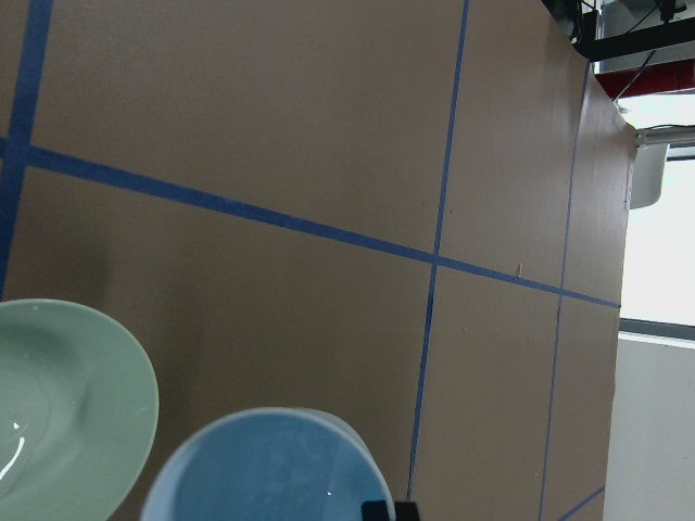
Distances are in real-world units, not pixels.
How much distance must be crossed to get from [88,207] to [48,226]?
2.2cm

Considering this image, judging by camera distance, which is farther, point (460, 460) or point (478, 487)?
point (478, 487)

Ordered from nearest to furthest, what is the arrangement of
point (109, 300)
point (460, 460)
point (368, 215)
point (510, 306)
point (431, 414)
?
point (109, 300) < point (368, 215) < point (431, 414) < point (460, 460) < point (510, 306)

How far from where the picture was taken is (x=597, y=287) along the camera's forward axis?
1015 millimetres

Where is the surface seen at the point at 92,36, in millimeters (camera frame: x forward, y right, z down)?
(266, -136, -118)

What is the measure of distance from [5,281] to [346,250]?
9.88 inches

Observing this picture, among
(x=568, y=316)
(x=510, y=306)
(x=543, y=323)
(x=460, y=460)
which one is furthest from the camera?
(x=568, y=316)

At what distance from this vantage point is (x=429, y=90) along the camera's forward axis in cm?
51.3

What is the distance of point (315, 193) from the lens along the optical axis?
0.40m

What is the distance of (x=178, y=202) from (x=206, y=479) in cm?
17.4

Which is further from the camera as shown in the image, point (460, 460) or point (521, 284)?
point (521, 284)

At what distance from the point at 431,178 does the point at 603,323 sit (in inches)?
28.74

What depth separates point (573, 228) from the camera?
2.890 ft

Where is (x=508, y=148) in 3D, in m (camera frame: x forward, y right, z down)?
(0.665, 0.214, -0.147)

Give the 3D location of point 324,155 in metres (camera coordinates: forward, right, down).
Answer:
(0.403, -0.019, -0.083)

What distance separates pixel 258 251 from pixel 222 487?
0.19 m

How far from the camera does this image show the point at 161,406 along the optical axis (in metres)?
0.31

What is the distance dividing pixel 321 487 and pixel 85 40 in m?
0.25

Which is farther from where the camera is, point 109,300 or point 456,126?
point 456,126

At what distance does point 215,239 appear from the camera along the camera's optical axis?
0.33m

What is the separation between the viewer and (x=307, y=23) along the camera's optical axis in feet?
1.25

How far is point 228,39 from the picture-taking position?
33.0cm

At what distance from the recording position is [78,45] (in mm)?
261
